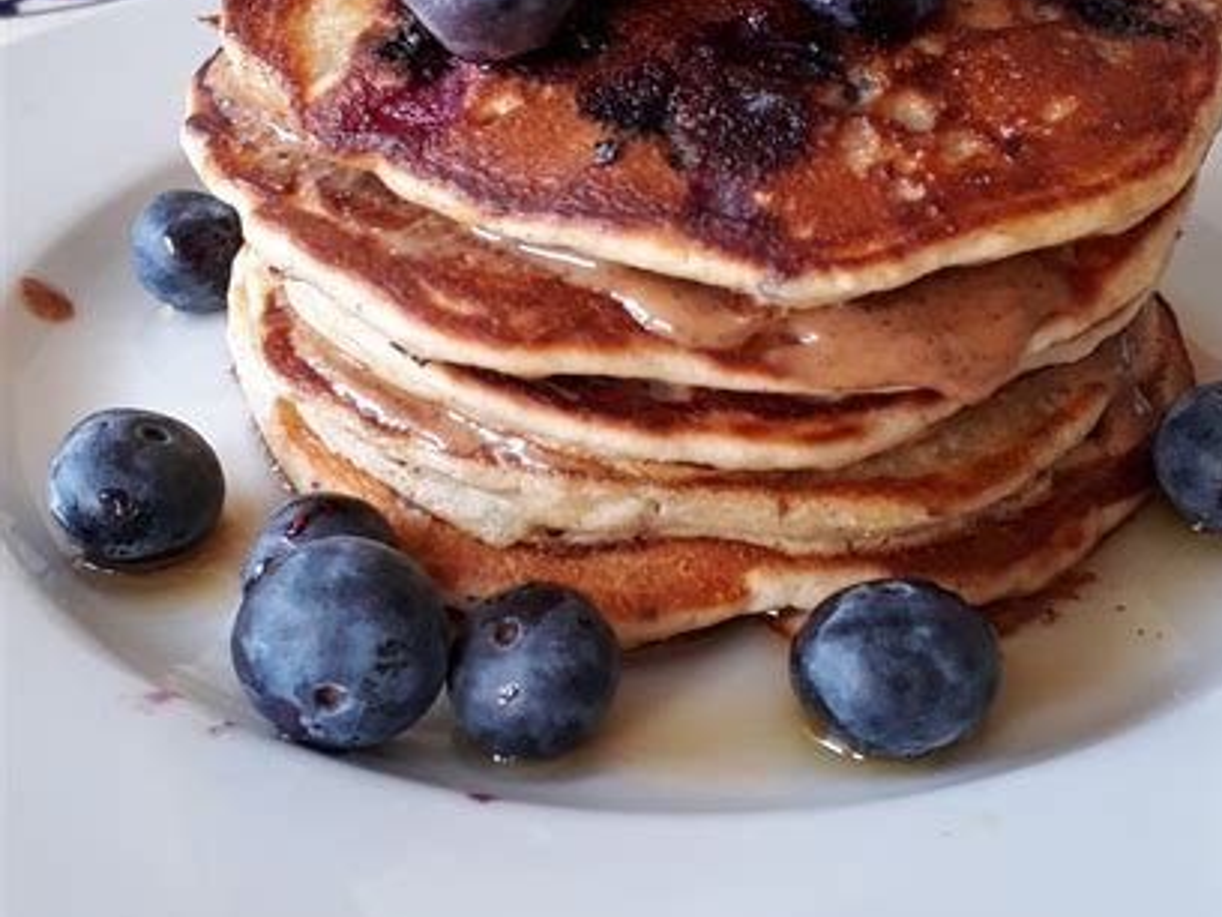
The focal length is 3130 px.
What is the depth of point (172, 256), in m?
0.325
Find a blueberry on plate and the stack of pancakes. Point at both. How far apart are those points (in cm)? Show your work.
Blueberry on plate: at (342, 642), depth ≈ 25.8 cm
Stack of pancakes: at (717, 259), depth ≈ 26.5 cm
Gap across the image ≈ 4.4 cm
Depth gap = 26.5 - 25.8 = 0.7 cm
Total distance = √(gap across the image² + depth gap²) = √(4.4² + 0.7²) = 4.5 cm
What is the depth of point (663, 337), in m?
0.270
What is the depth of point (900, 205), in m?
0.269
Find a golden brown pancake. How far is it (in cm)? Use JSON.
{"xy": [750, 94], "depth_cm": 27.6}
